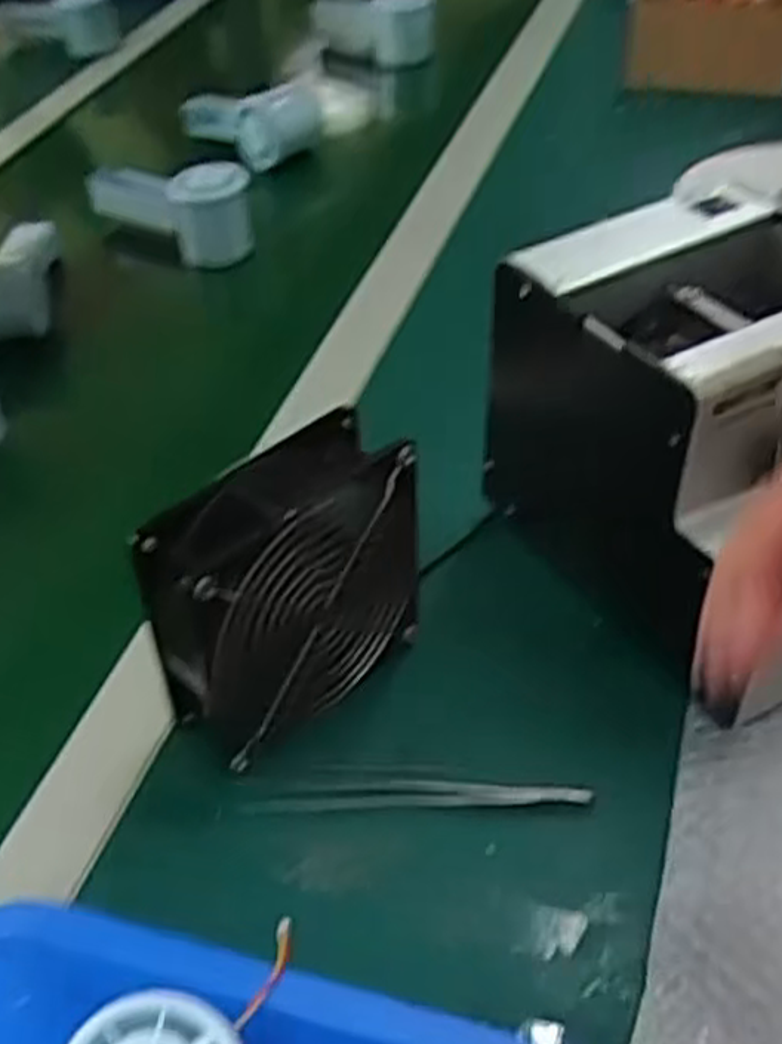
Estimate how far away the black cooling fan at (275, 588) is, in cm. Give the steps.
Opposite edges: (157, 655), (417, 495)
True span across the line of sight: about 13.0 cm
Span in pixels = sqrt((417 - 157)^2 + (655 - 495)^2) = 305 px
Focal length: about 1090 px
Distance = focal length * true span / span in pixels = 1090 * 13.0 / 305 = 46.5 cm
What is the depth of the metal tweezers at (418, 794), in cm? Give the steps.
Opposite edges: (242, 803), (595, 794)
True span across the line of sight: about 14.5 cm
Span in pixels = sqrt((595 - 242)^2 + (803 - 794)^2) = 353 px
Distance = focal length * true span / span in pixels = 1090 * 14.5 / 353 = 44.8 cm
